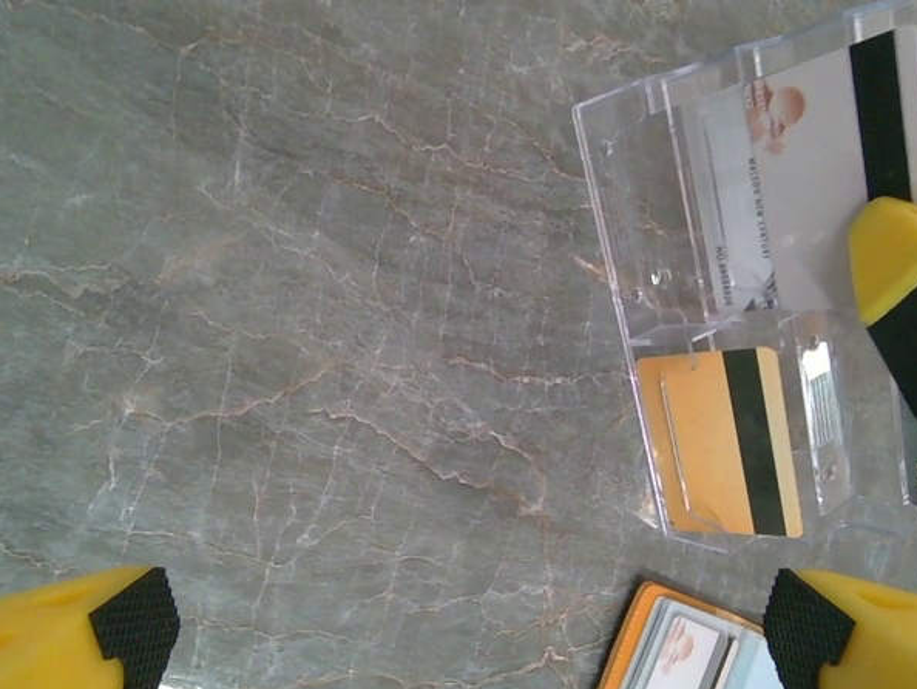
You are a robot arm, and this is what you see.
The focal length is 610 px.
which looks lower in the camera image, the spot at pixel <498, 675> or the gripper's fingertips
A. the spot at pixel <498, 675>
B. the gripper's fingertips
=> A.
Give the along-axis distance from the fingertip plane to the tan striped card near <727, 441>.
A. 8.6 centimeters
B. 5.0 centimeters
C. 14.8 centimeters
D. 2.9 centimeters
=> C.
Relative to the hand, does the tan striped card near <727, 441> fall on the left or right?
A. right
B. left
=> A.
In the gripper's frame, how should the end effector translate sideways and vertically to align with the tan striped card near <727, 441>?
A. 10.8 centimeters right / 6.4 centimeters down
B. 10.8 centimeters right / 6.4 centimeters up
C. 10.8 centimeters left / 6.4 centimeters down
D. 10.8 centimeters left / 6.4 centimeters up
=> A.
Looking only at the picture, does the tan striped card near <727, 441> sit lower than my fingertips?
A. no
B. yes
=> A.
